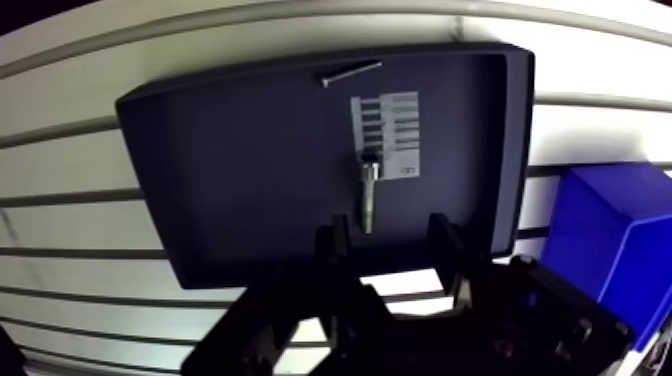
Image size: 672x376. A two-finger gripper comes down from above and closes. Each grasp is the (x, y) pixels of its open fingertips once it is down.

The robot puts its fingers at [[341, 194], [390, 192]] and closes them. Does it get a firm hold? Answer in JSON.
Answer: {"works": true}

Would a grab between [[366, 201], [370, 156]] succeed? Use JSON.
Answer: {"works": false, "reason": "too_narrow"}

